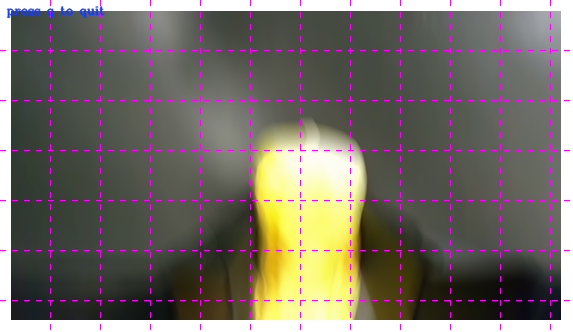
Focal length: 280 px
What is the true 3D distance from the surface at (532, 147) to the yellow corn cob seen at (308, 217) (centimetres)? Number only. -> 19.2
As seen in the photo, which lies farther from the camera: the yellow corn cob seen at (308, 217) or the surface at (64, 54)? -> surface at (64, 54)
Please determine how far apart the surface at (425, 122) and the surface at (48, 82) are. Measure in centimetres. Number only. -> 26.3
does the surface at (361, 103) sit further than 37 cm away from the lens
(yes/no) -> No.
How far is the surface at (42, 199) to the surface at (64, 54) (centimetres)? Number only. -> 10.3
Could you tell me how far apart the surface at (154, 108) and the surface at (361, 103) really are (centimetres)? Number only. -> 14.3
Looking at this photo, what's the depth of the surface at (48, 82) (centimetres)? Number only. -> 19.6
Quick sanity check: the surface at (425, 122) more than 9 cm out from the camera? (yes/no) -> Yes.
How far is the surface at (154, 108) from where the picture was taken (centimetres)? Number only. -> 19.4
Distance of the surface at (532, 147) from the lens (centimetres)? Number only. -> 18.7
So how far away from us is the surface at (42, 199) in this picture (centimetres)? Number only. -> 19.3
